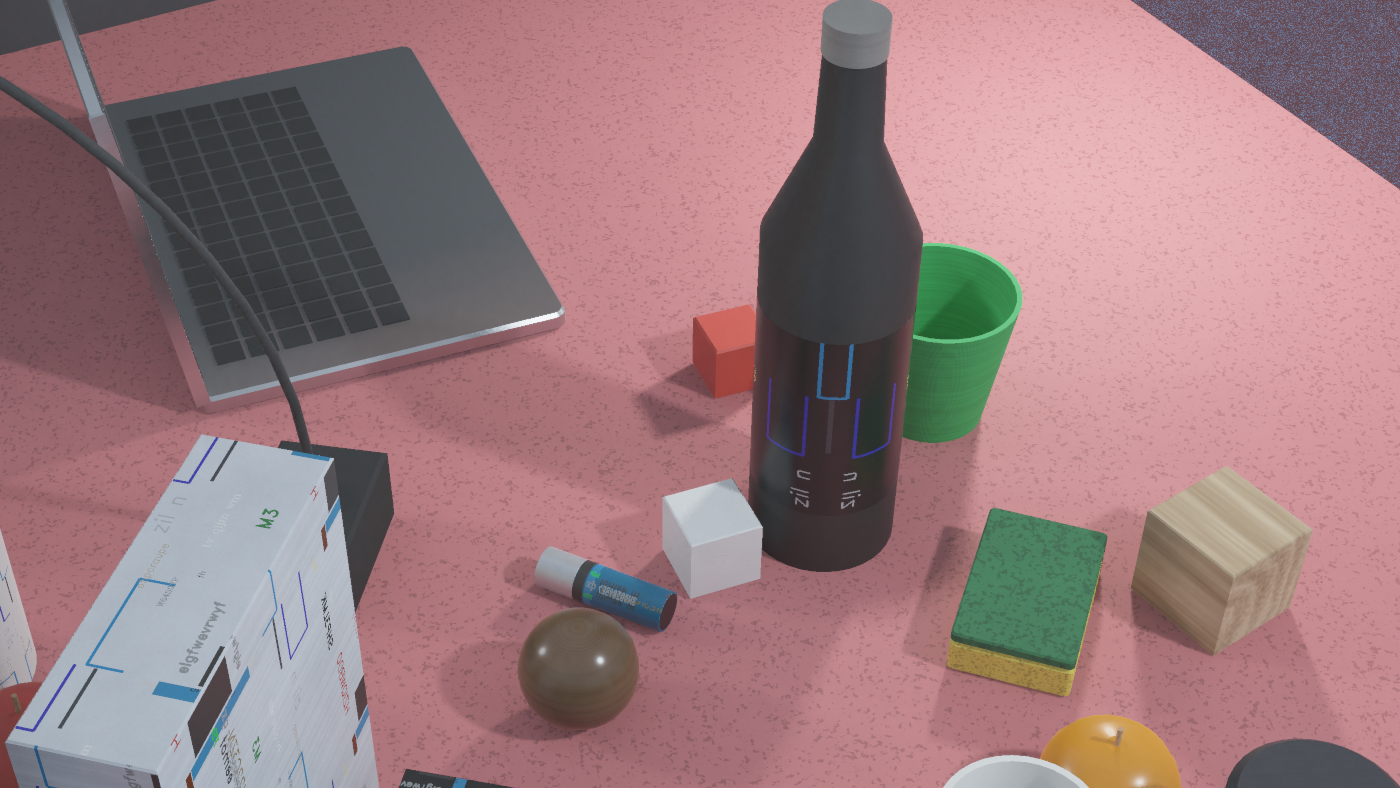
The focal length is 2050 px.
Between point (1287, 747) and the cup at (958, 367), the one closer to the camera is point (1287, 747).
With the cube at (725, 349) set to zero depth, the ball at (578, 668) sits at -19.7 cm.
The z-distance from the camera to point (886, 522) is 104.8 cm.
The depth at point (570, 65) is 140.7 cm.
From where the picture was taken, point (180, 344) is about 109.1 cm away.
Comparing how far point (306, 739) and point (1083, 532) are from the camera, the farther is point (1083, 532).
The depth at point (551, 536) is 106.2 cm.
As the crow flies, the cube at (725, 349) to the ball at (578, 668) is 25.6 cm.
